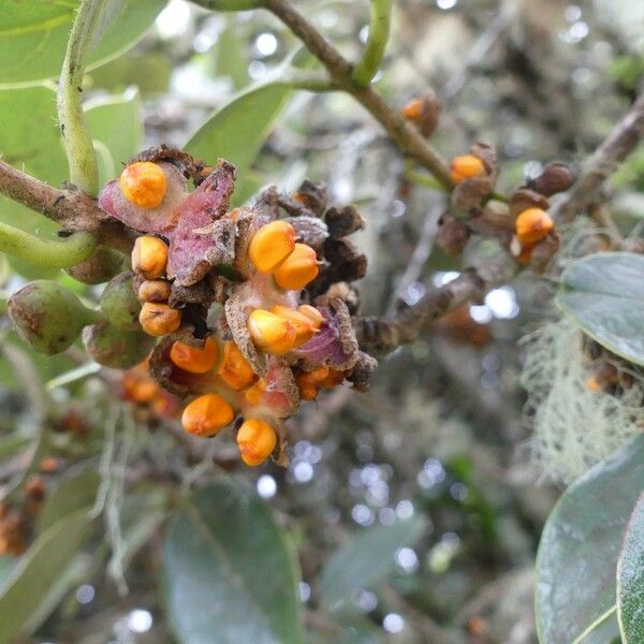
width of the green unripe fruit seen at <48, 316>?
~0.9 cm.
